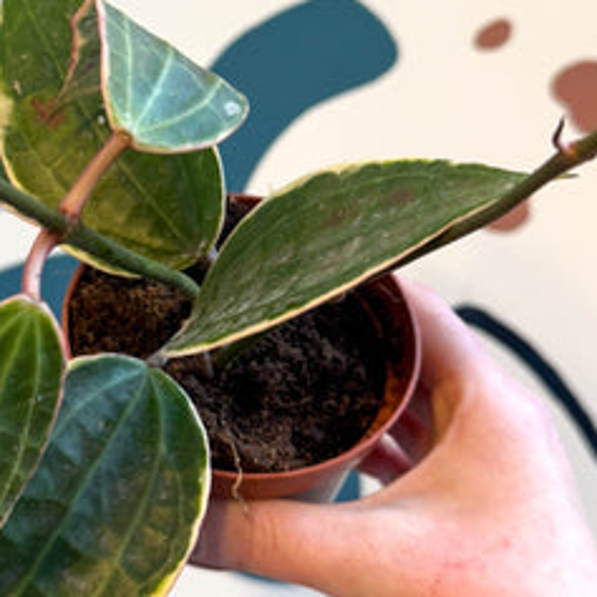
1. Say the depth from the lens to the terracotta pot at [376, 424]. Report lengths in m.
0.37 m
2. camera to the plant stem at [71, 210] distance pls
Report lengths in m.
0.31 m
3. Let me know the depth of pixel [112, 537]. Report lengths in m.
0.32 m
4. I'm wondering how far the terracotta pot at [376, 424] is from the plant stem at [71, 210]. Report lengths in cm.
11 cm
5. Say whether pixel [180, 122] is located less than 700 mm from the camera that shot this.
Yes
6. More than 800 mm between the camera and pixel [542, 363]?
No
